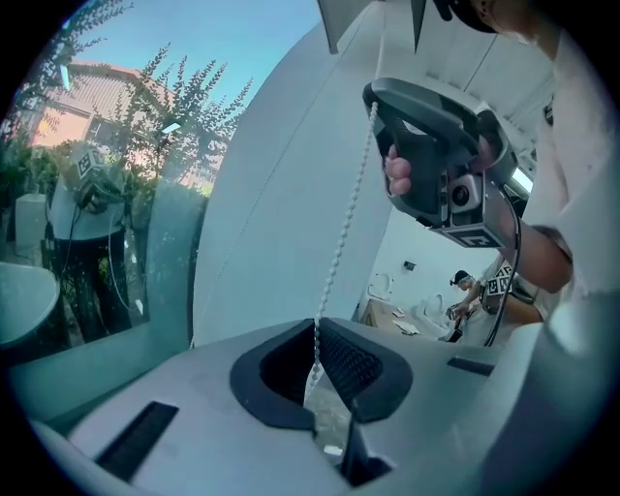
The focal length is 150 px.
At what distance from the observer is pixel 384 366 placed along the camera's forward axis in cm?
4.7

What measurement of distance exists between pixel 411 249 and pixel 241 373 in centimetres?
301.3

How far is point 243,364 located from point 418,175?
0.18 meters

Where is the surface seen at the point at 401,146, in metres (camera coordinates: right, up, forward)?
(0.083, 0.094, 0.108)

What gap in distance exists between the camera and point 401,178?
11.5cm

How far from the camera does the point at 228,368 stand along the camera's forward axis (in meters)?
0.04

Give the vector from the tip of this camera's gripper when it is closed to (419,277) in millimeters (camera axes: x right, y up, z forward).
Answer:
(1978, -502, 2211)

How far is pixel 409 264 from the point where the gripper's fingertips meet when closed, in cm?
287.4

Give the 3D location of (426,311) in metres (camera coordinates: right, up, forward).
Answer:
(1.968, -1.102, 2.023)

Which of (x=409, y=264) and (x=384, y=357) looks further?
(x=409, y=264)

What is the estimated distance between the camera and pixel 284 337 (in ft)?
0.24

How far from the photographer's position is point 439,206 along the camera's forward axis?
0.11 meters

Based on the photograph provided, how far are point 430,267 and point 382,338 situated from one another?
312.6cm

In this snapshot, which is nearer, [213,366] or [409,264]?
[213,366]

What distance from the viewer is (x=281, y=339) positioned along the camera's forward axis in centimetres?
7.1

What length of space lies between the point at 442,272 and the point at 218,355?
3.34 m

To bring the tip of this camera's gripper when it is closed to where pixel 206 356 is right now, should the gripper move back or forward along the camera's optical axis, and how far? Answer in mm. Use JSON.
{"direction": "back", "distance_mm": 60}

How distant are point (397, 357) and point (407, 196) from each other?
13.3 cm

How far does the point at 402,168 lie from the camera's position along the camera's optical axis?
0.11 metres

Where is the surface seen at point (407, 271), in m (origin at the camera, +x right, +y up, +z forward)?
(1.741, -0.445, 2.392)

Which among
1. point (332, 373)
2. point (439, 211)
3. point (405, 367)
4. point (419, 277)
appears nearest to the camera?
point (405, 367)

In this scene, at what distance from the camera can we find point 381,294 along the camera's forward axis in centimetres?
219.4

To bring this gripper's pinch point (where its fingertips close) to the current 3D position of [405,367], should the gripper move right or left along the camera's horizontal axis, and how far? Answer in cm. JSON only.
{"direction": "right", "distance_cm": 2.9}

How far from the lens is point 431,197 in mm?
113

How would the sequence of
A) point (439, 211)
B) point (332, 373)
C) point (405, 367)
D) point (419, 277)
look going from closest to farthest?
1. point (405, 367)
2. point (332, 373)
3. point (439, 211)
4. point (419, 277)

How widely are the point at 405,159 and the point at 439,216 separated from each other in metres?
0.07
